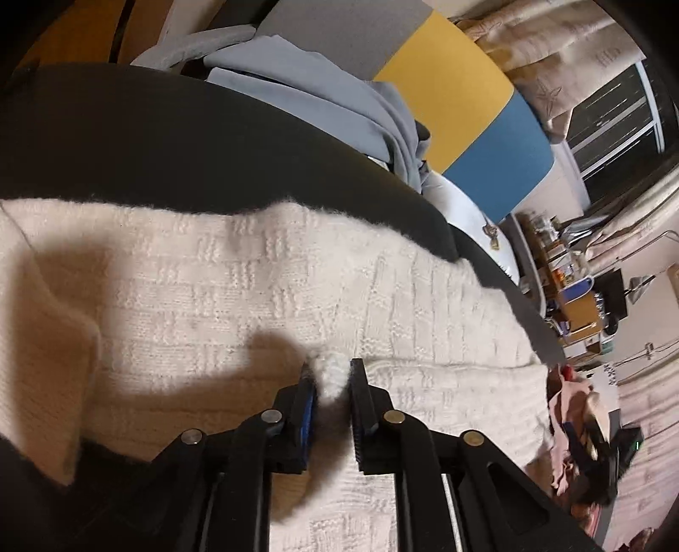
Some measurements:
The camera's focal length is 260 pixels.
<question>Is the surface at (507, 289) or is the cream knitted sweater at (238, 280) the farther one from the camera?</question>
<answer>The farther one is the surface at (507, 289).</answer>
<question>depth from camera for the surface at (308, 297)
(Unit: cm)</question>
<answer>I'd estimate 13.8 cm.</answer>
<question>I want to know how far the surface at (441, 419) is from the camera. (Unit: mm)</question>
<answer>It's roughly 157 mm from the lens.</answer>
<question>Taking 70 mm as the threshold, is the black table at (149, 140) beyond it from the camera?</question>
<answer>Yes</answer>
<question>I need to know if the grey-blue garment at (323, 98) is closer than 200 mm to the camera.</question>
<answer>No</answer>
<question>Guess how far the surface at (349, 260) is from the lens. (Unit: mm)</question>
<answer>Approximately 163 mm.</answer>
